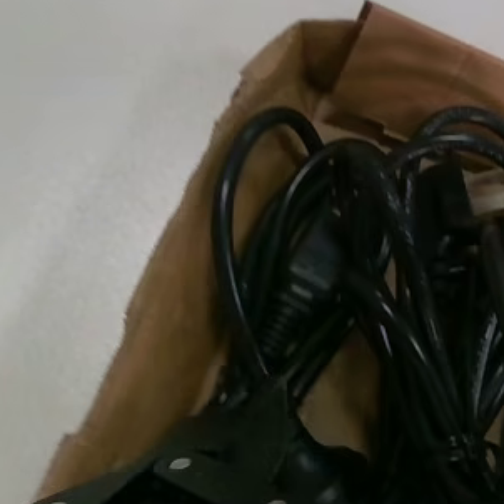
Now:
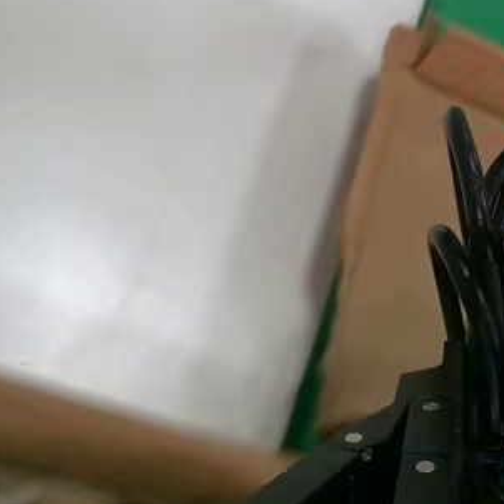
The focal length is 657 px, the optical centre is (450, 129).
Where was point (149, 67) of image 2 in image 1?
out of view
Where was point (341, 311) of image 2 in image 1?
out of view
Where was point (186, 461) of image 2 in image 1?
out of view
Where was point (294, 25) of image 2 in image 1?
out of view
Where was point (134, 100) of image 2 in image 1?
out of view
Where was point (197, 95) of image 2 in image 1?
out of view
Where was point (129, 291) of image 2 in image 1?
out of view
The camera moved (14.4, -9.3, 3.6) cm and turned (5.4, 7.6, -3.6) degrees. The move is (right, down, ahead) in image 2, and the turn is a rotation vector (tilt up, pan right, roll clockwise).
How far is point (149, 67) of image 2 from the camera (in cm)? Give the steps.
In image 1: out of view, so can't triangulate
Depth by eye ≈ 37.5 cm
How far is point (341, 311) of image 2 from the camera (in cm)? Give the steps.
In image 1: out of view, so can't triangulate
Depth by eye ≈ 31.8 cm
